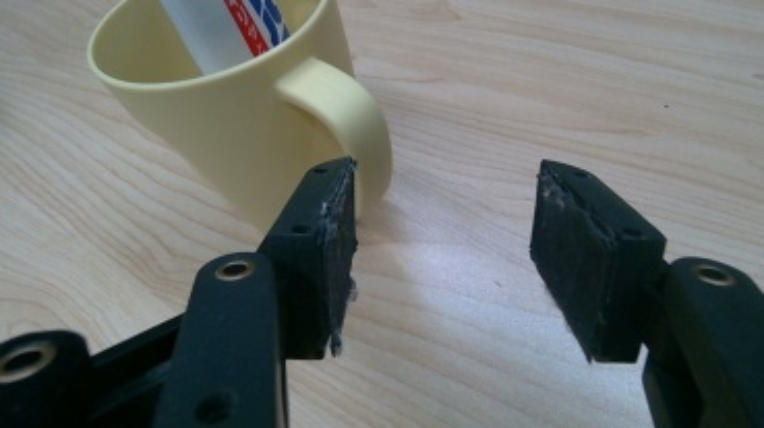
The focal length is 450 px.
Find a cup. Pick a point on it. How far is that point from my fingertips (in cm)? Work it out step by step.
Where the fingertips would meet: pixel (444, 205), depth ≈ 11.2 cm
Cup: pixel (255, 120), depth ≈ 14.3 cm
Forward = object depth - fingertip depth = 14.3 - 11.2 = 3.1 cm
Right of the fingertips ≈ -5.8 cm
Down from the fingertips ≈ -2.5 cm
Total distance = sqrt(forward^2 + right^2 + down^2) = sqrt(3.1^2 + (-5.8)^2 + (-2.5)^2) = 7.0 cm
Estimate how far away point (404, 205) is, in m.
0.22
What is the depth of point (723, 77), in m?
0.24
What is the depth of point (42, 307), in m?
0.21
